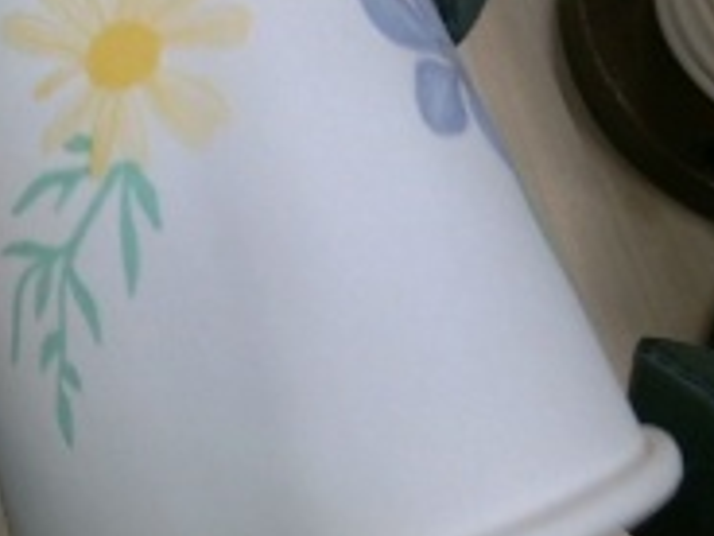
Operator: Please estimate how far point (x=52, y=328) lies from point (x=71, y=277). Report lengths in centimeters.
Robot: approx 0.4cm
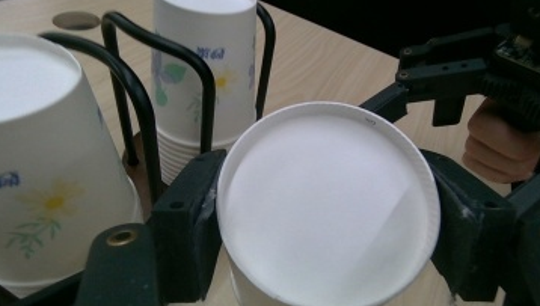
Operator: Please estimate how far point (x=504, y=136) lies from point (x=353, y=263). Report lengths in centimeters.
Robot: approx 17.6cm
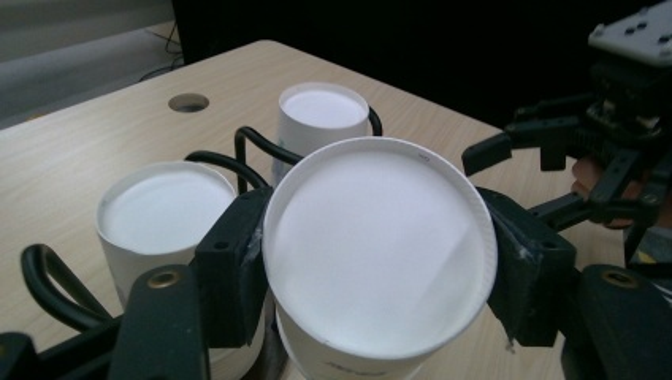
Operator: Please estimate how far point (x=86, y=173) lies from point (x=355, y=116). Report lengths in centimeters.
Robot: approx 28.3cm
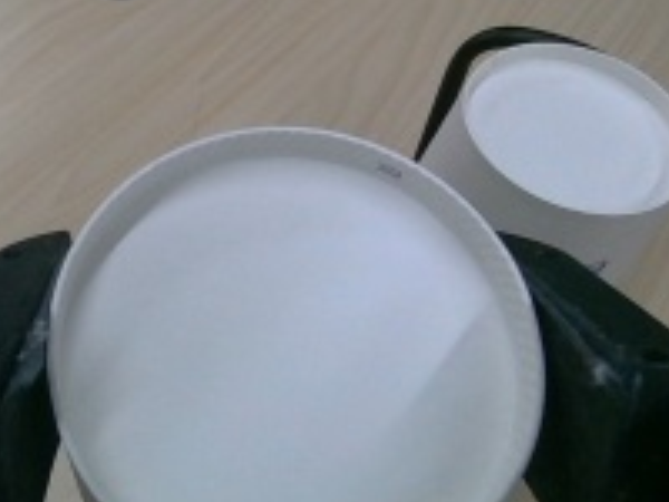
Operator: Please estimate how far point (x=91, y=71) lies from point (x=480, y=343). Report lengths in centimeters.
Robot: approx 31.6cm
